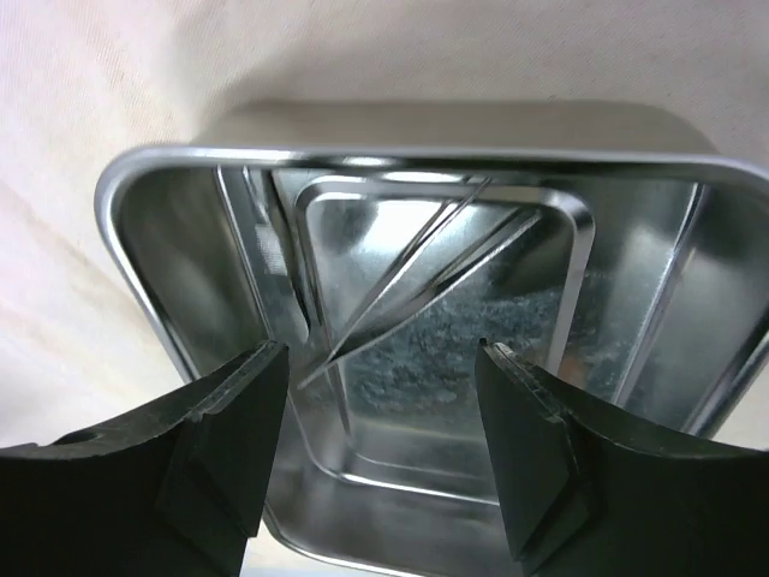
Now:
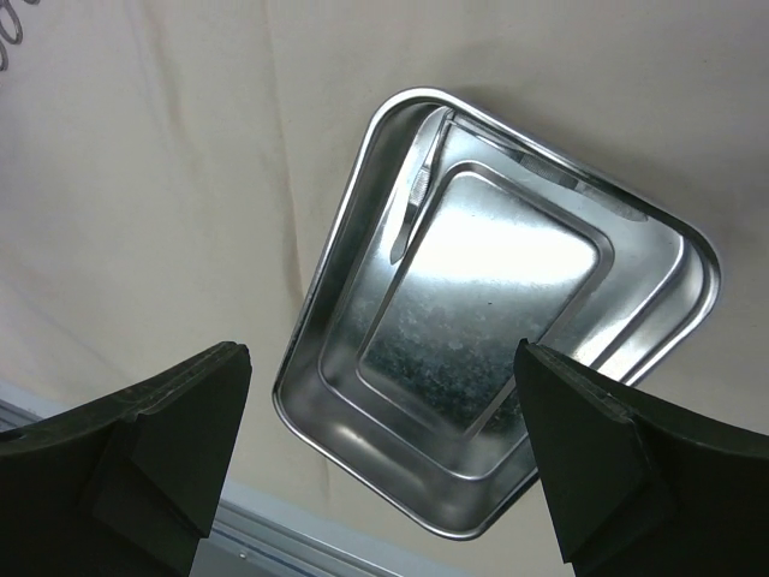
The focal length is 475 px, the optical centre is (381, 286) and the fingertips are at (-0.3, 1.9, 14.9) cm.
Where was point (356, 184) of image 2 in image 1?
[156, 309]
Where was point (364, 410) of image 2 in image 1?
[396, 482]
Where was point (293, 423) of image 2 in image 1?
[317, 548]
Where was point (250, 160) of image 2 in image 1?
[81, 303]
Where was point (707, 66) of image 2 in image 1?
out of view
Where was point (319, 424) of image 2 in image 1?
[351, 529]
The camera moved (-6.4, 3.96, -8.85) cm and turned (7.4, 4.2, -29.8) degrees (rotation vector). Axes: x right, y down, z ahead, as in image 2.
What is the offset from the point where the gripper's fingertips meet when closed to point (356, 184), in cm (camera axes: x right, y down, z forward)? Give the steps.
Same point in image 1: (156, 309)
Lens distortion: small
Corrected for the turn = (156, 309) rotated by (-7.4, -4.2, 29.8) degrees = (117, 241)
Shift in x = 117 − 356 = -239 px
Pixels from centre = 117 − 381 = -264 px
Depth = (focal length × move right − pixels from centre × move ahead) ÷ shift = (475 × (-6.4) − (-264) × (-8.85)) ÷ (-239) = (-3040 − 2336.4) ÷ (-239) = -5376.4 ÷ (-239) = 22.5 cm
Right of the camera = (x − centre x) × depth ÷ focal length = (356 − 381) × 22.5 ÷ 475 = -1.2 cm
Down from the camera = (y − centre y) × depth ÷ focal length = (184 − 286) × 22.5 ÷ 475 = -4.8 cm
From the fingertips = (right, down, depth) − fingertips = (-1.2, -4.8, 22.5) − (-0.3, 1.9, 14.9) = (-0.9, -6.7, 7.6) cm
Between the fingers? no
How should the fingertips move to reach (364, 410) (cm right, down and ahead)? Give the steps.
Same point in image 1: (396, 482)
Lens distortion: small
Corrected for the turn = (396, 482) rotated by (-7.4, -4.2, 29.8) degrees = (240, 528)
Shift in x = 240 − 364 = -124 px
Pixels from centre = 240 − 381 = -141 px
Depth = (focal length × move right − pixels from centre × move ahead) ÷ shift = (475 × (-6.4) − (-141) × (-8.85)) ÷ (-124) = (-3040 − 1247.85) ÷ (-124) = -4287.85 ÷ (-124) = 34.6 cm
Right of the camera = (x − centre x) × depth ÷ focal length = (364 − 381) × 34.6 ÷ 475 = -1.2 cm
Down from the camera = (y − centre y) × depth ÷ focal length = (410 − 286) × 34.6 ÷ 475 = 9.0 cm
From the fingertips = (right, down, depth) − fingertips = (-1.2, 9.0, 34.6) − (-0.3, 1.9, 14.9) = (-0.9, 7.1, 19.7) cm
Between the fingers? no
